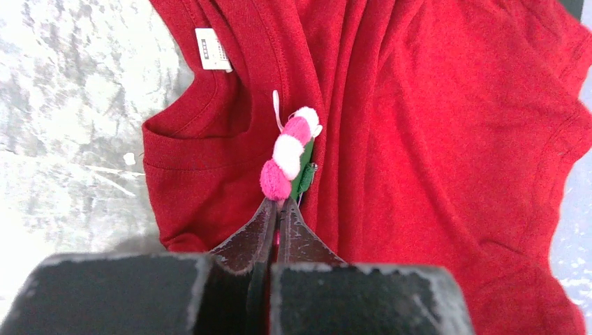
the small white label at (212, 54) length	25 mm
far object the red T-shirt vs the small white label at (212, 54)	the red T-shirt
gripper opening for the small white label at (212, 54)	14 mm
